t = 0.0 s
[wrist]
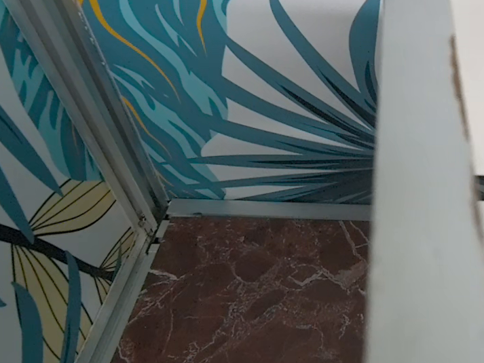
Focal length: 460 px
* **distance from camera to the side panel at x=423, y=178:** 2 inches
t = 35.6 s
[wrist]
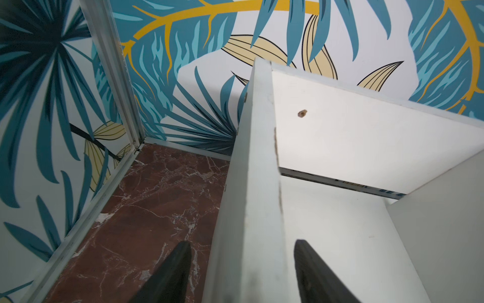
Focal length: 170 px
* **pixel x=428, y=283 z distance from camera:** 6 inches
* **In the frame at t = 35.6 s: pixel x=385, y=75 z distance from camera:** 14 inches
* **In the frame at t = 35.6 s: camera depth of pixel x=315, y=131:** 5 inches
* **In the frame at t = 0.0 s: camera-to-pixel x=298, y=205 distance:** 21 inches
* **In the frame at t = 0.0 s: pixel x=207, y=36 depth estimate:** 17 inches
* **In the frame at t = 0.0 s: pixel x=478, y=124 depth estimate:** 5 inches
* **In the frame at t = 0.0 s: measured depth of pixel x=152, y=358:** 17 inches
